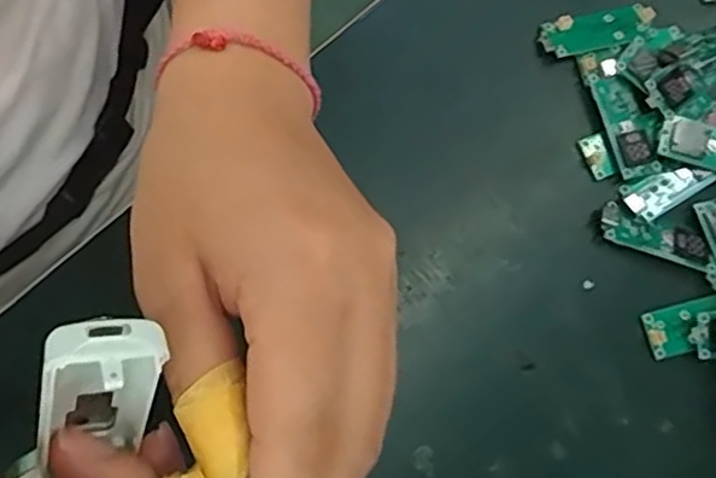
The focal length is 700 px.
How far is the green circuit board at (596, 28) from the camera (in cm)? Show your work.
Edge pixels: (536, 36), (655, 16)
Real size ≈ 5.3 cm
Apparent size = √((655 − 536)² + (36 − 16)²) = 121 px
Depth = focal length × real size ÷ apparent size = 700 × 5.3 ÷ 121 = 30.7 cm
